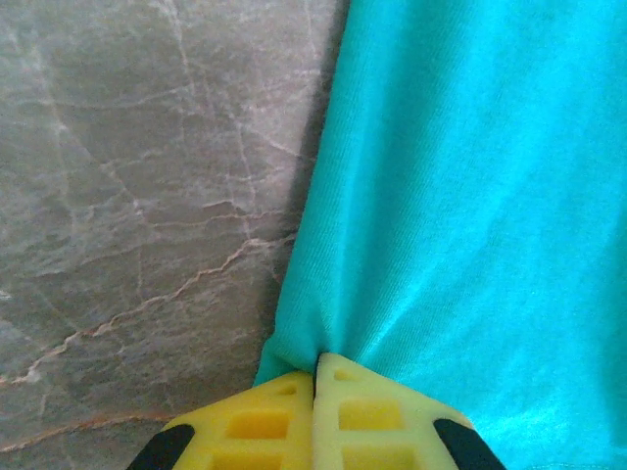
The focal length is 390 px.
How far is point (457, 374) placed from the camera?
10.6 cm

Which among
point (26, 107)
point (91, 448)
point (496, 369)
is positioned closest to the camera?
point (26, 107)

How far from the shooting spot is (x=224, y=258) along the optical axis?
7.9 cm

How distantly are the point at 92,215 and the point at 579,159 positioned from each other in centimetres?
11.8

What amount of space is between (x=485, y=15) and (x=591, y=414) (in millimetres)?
136

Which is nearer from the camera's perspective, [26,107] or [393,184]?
[26,107]

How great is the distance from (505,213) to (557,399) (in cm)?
7.2

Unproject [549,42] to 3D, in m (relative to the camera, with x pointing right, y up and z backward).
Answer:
(0.056, 0.045, -0.088)

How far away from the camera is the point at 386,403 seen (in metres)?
0.071

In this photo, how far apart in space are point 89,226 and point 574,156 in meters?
0.117

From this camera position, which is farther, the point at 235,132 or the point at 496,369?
the point at 496,369

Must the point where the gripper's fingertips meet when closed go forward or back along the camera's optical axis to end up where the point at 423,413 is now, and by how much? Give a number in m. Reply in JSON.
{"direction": "back", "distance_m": 0.028}

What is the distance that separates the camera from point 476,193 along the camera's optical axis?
0.092 meters

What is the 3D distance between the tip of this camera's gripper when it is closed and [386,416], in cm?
2.7

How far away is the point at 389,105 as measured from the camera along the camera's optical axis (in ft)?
0.263

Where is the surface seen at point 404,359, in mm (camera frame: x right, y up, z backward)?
(24, -31, -97)

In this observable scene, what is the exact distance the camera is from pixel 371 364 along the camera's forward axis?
9.5 centimetres

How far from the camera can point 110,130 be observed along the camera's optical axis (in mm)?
65

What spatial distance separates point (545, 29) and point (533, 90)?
1.3cm

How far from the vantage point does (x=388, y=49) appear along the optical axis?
76 mm

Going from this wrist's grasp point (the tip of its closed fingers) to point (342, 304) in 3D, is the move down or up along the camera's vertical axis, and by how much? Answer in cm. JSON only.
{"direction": "up", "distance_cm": 1.9}

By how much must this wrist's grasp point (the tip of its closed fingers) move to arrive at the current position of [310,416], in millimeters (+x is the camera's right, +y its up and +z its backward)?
(-1, 3, 27)

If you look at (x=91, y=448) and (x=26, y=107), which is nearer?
(x=26, y=107)

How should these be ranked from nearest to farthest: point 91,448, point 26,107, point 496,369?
point 26,107 → point 91,448 → point 496,369

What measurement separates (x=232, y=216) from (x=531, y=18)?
0.079m

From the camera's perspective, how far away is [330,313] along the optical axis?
86mm

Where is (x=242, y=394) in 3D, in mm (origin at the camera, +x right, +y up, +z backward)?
(-13, -31, -75)
